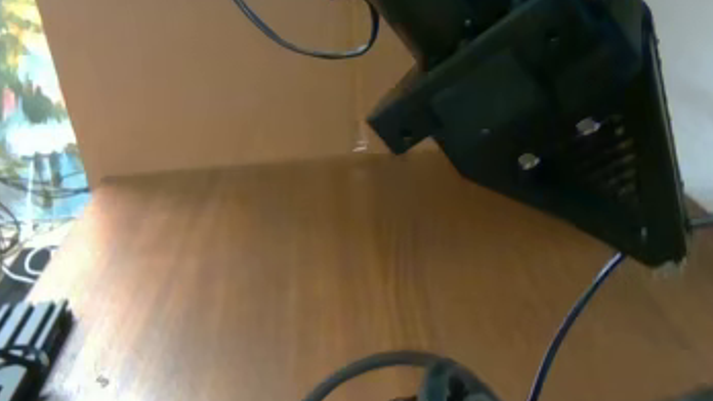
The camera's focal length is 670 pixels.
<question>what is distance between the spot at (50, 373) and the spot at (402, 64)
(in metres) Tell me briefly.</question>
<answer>The 3D distance between the spot at (50, 373) and the spot at (402, 64) comes to 0.588 metres.</answer>
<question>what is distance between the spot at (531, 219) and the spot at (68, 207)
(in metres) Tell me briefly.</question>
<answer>The 3D distance between the spot at (531, 219) and the spot at (68, 207) comes to 2.264 metres.</answer>
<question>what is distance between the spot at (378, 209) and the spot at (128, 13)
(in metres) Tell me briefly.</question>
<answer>The 3D distance between the spot at (378, 209) and the spot at (128, 13) comes to 0.419 metres.</answer>
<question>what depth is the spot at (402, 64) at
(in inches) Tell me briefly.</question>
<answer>From the viewpoint of this photo, the spot at (402, 64) is 37.8 inches away.</answer>
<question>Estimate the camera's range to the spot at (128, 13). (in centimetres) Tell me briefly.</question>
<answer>The spot at (128, 13) is at a depth of 91.3 centimetres.</answer>
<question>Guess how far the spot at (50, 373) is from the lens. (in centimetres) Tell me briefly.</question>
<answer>Relative to the camera, the spot at (50, 373) sits at a depth of 63.6 centimetres.</answer>
